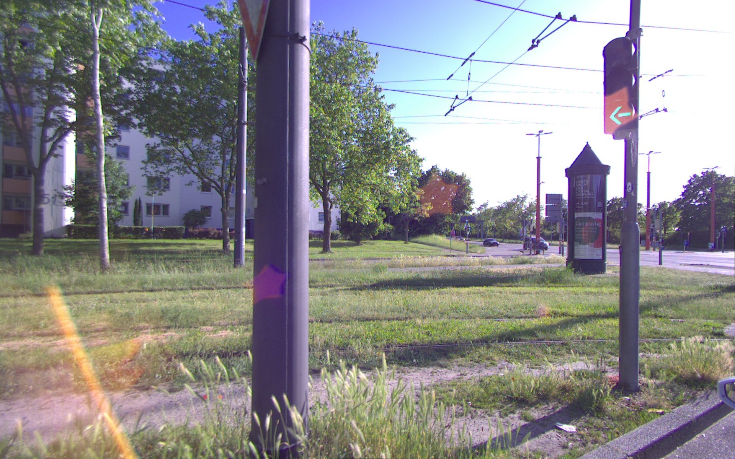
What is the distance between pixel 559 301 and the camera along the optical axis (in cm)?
844

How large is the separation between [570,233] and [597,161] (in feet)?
10.0

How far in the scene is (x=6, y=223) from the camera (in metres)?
33.7

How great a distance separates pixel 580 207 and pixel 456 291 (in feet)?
32.4

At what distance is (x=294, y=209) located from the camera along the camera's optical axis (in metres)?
2.13

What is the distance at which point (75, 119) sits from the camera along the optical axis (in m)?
17.5

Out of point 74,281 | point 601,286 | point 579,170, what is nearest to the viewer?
point 74,281

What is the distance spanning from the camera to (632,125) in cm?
350

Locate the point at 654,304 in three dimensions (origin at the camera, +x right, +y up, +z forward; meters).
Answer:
(6.38, -1.57, 8.48)

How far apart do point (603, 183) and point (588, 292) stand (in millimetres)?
7753

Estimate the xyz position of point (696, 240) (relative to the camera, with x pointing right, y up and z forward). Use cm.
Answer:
(6337, -143, 7327)

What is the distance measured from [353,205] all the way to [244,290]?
85.8 ft

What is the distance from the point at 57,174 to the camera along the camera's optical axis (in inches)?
1267

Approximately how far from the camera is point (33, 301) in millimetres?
6416

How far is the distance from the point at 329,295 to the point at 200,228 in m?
34.4

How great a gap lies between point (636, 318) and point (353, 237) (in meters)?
35.7

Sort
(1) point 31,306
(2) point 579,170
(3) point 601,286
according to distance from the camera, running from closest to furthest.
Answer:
(1) point 31,306, (3) point 601,286, (2) point 579,170

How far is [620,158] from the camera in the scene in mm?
3697

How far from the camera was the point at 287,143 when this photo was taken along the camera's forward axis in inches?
81.7

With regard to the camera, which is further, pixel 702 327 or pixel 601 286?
pixel 601 286

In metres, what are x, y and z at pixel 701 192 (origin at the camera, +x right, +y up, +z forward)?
(62.16, 7.20, 70.77)

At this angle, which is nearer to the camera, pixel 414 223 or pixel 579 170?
pixel 579 170
